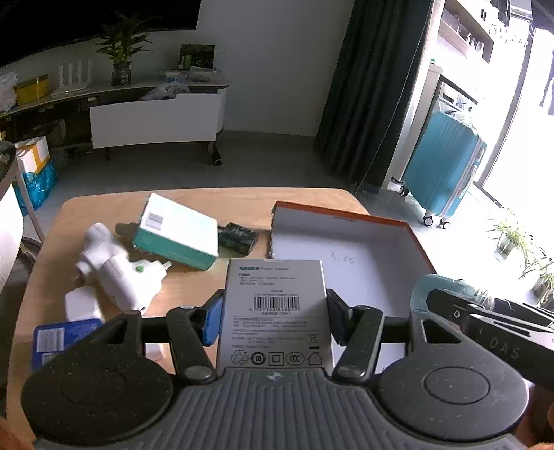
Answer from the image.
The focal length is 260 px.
1. For this image, determine the depth of the orange-rimmed tray near (381, 221). Tell me briefly.
Roughly 35.7 cm from the viewpoint.
2. Guess how far the grey power-adapter box near (276, 305) is from the lens. Tell me briefly.
That's 12.0 cm.
3. How far away from the viewer does the wooden table near (104, 204) sit? Tell me briefly.
I'd estimate 33.5 cm.
